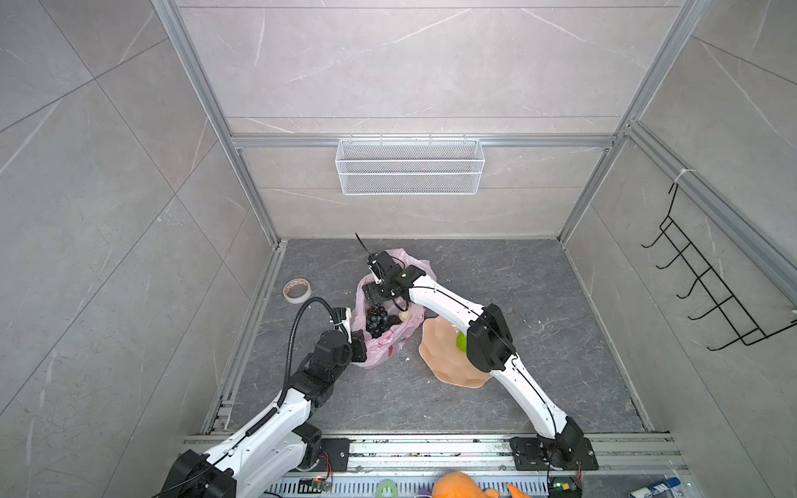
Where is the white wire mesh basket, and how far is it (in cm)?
(367, 170), 95.5 cm
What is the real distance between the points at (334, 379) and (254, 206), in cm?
74.3
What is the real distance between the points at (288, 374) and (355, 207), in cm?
71.2
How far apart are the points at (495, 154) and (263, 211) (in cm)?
85.6
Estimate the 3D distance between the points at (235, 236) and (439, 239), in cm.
73.7
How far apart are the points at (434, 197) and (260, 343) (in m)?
0.771
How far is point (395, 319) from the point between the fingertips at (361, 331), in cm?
13.6
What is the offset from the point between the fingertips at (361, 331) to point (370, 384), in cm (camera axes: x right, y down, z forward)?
2.6, 15.3, 0.8
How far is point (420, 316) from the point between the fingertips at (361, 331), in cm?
17.5
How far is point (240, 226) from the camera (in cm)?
103.1
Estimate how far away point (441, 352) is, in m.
0.918
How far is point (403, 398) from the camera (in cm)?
84.0
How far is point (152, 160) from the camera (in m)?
0.670
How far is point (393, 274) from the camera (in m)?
0.794
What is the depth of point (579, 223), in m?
1.178
